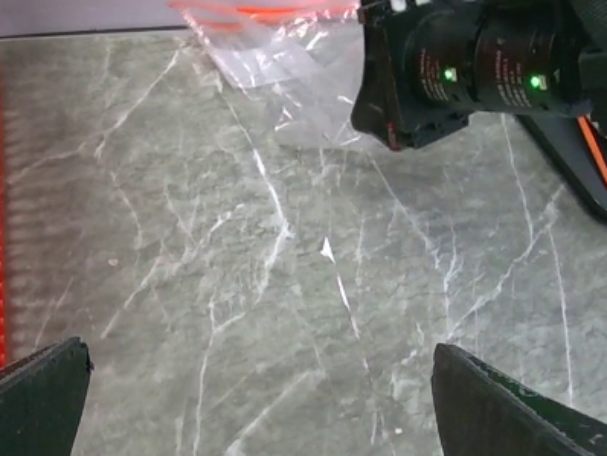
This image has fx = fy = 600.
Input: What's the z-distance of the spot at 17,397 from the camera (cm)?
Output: 10.6 centimetres
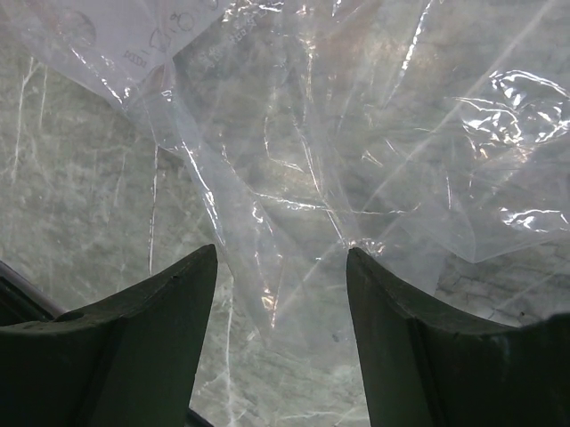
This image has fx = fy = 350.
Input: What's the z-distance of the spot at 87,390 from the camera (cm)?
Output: 6.2 centimetres
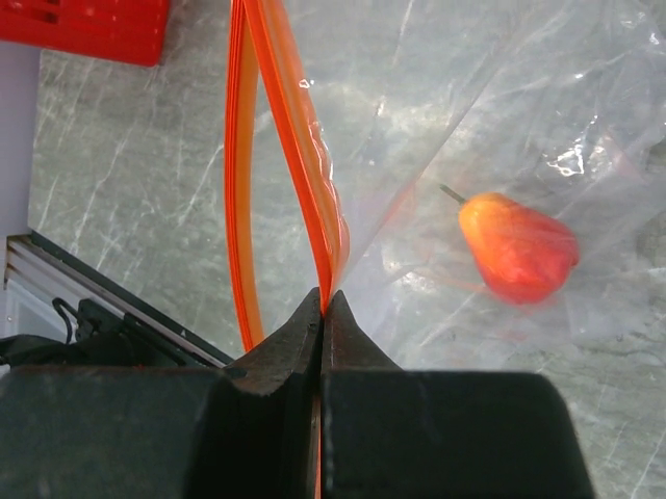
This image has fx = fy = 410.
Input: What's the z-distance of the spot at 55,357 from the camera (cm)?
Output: 43.3 centimetres
